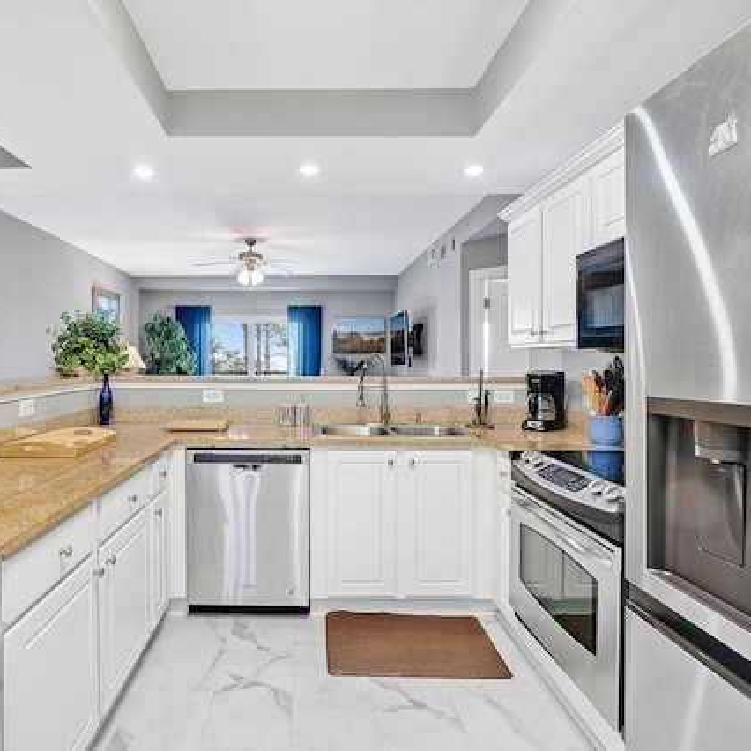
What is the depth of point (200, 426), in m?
3.031
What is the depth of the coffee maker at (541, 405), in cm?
301.8
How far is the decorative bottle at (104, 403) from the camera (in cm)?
320.5
